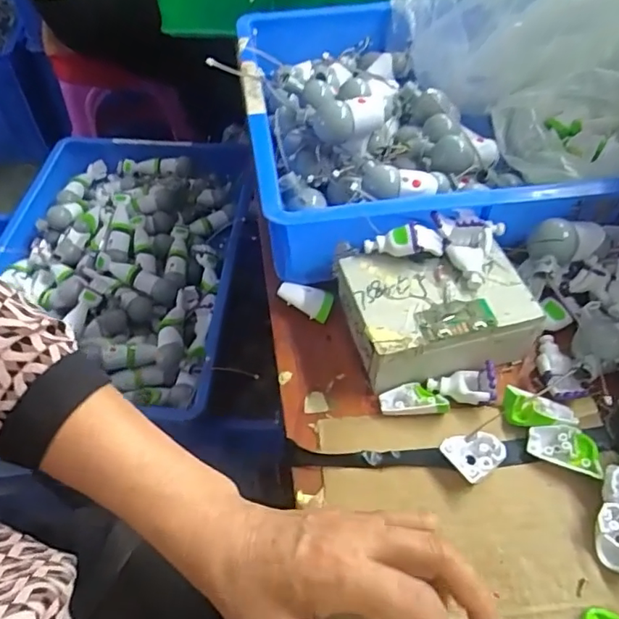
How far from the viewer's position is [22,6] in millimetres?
1540

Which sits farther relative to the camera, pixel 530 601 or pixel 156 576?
pixel 156 576

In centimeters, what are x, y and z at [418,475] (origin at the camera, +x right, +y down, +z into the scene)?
(7.0, 10.7, 34.6)

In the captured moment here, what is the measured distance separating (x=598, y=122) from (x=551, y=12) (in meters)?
0.109

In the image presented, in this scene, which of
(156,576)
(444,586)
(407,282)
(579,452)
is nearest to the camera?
(444,586)

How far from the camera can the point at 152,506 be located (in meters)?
0.274

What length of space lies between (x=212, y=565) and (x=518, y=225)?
0.318 meters

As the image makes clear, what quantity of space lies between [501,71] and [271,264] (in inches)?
12.56

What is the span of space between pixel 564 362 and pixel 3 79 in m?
1.788

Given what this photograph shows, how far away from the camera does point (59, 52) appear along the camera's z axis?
51.65 inches

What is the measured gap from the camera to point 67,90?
133.3 cm

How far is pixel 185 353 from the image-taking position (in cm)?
71.2

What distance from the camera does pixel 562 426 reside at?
0.346 m

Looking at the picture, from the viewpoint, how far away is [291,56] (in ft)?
2.130

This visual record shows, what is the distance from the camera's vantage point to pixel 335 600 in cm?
23.8

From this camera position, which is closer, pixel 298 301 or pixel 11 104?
pixel 298 301

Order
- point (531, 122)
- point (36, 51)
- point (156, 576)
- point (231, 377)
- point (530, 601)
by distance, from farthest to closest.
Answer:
point (36, 51) → point (231, 377) → point (156, 576) → point (531, 122) → point (530, 601)

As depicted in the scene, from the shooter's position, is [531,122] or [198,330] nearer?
[531,122]

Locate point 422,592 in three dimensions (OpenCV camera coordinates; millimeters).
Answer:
(48, 122, 231)

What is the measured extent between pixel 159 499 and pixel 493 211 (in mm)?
304

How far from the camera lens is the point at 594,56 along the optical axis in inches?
19.14

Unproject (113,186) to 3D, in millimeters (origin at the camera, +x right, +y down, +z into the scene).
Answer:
(-345, -216, 947)

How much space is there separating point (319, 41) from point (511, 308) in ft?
1.425
